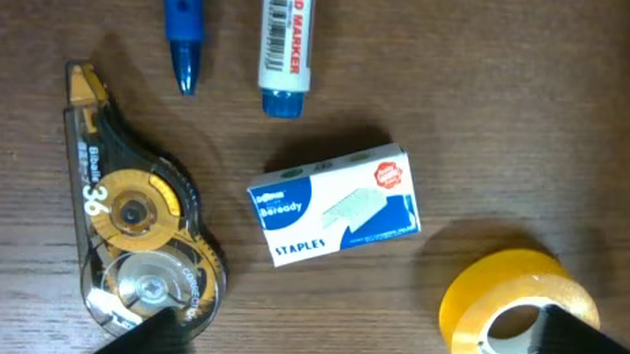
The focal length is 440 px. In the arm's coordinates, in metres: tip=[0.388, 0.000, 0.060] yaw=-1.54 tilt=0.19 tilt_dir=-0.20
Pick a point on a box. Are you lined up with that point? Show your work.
Box: pixel (334, 204)
Going straight down, the gripper lands at: (356, 230)
Error right in the image ≈ -0.007 m
Error up in the image ≈ 0.009 m
Image right, in the arm's axes = (cos(yaw), sin(yaw)) = (cos(-1.54), sin(-1.54)) = (0.031, -1.000)
Image up, in the arm's axes = (-sin(yaw), cos(yaw)) = (1.000, 0.031)
Move = error right · image right + error up · image up = -0.007 · (0.031, -1.000) + 0.009 · (1.000, 0.031) = (0.009, 0.007) m
Target = tip + move = (0.388, 0.000) + (0.009, 0.007) = (0.397, 0.007) m
Distance to move = √(0.009² + 0.007²) = 0.011 m
Lined up (within 0.02 m)? 0.011 < 0.02, so yes
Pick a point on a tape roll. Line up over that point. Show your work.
Tape roll: pixel (516, 279)
Going straight down, the gripper lands at: (356, 230)
Error right in the image ≈ 0.056 m
Error up in the image ≈ -0.020 m
Image right, in the arm's axes = (cos(yaw), sin(yaw)) = (cos(-1.54), sin(-1.54)) = (0.031, -1.000)
Image up, in the arm's axes = (-sin(yaw), cos(yaw)) = (1.000, 0.031)
Move = error right · image right + error up · image up = 0.056 · (0.031, -1.000) + (-0.020) · (1.000, 0.031) = (-0.018, -0.057) m
Target = tip + move = (0.388, 0.000) + (-0.018, -0.057) = (0.370, -0.057) m
Distance to move = √((-0.018)² + (-0.057)²) = 0.060 m
Lined up before the move (within 0.02 m)? 0.060 ≥ 0.02, so no
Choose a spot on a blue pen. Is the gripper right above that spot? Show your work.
Blue pen: pixel (180, 23)
Going straight down, the gripper lands at: (356, 230)
Error right in the image ≈ -0.053 m
Error up in the image ≈ 0.066 m
Image right, in the arm's axes = (cos(yaw), sin(yaw)) = (cos(-1.54), sin(-1.54)) = (0.031, -1.000)
Image up, in the arm's axes = (-sin(yaw), cos(yaw)) = (1.000, 0.031)
Move = error right · image right + error up · image up = -0.053 · (0.031, -1.000) + 0.066 · (1.000, 0.031) = (0.064, 0.055) m
Target = tip + move = (0.388, 0.000) + (0.064, 0.055) = (0.452, 0.055) m
Distance to move = √(0.064² + 0.055²) = 0.084 m
Lined up (within 0.02 m)? 0.084 ≥ 0.02, so no
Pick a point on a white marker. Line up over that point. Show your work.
White marker: pixel (289, 21)
Going straight down, the gripper lands at: (356, 230)
Error right in the image ≈ -0.020 m
Error up in the image ≈ 0.066 m
Image right, in the arm's axes = (cos(yaw), sin(yaw)) = (cos(-1.54), sin(-1.54)) = (0.031, -1.000)
Image up, in the arm's axes = (-sin(yaw), cos(yaw)) = (1.000, 0.031)
Move = error right · image right + error up · image up = -0.020 · (0.031, -1.000) + 0.066 · (1.000, 0.031) = (0.065, 0.022) m
Target = tip + move = (0.388, 0.000) + (0.065, 0.022) = (0.453, 0.022) m
Distance to move = √(0.065² + 0.022²) = 0.069 m
Lined up before the move (within 0.02 m)? 0.069 ≥ 0.02, so no
